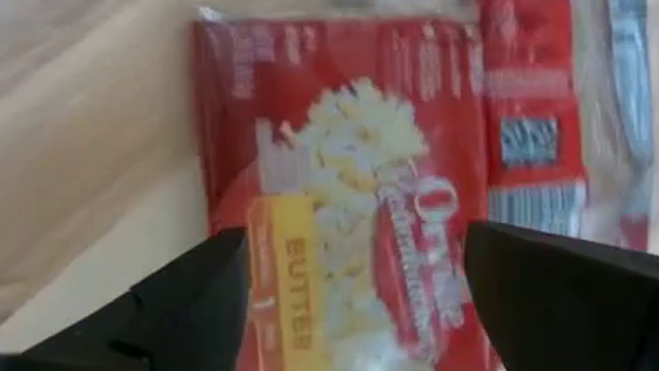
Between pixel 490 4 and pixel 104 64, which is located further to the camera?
pixel 490 4

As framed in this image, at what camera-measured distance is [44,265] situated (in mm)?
128

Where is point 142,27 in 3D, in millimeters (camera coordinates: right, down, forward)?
(-48, -40, 133)

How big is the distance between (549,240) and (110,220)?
0.102 meters

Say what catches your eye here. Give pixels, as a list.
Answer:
- silver-panelled bag (559, 84)

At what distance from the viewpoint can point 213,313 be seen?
0.082 meters

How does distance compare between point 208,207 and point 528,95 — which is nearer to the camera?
point 208,207

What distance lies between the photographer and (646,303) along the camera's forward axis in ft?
0.207

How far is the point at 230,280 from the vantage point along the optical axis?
0.090 meters

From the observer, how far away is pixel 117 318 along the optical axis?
0.220ft

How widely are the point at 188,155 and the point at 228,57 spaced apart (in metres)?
0.029

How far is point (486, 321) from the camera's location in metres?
0.100

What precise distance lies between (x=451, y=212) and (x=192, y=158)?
0.087 metres

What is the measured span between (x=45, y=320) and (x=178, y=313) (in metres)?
0.084

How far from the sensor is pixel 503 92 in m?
0.191

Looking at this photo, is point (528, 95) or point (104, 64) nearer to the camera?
point (104, 64)

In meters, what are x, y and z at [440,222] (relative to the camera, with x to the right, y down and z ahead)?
(0.036, 0.012, 0.180)

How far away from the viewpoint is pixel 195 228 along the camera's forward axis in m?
0.151
